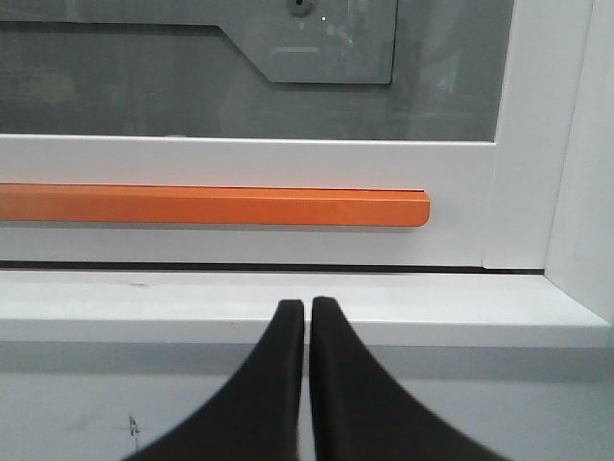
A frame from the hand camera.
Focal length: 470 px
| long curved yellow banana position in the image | Can't see any long curved yellow banana. |
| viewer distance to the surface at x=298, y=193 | 36.8 cm. |
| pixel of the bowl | Bowl not visible. |
